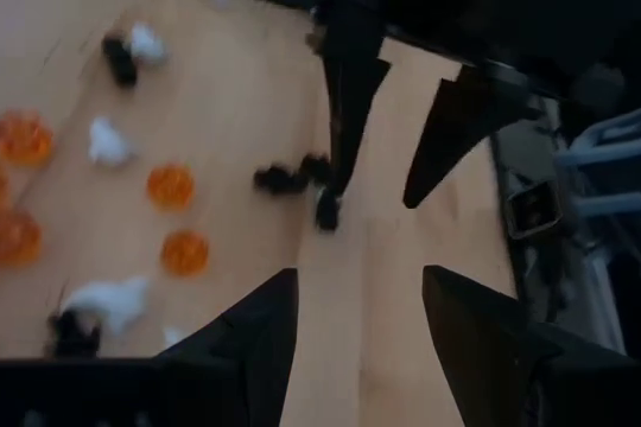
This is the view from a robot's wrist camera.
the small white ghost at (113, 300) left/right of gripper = left
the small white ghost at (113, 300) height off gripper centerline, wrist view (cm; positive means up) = -3.5
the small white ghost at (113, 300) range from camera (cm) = 16.6
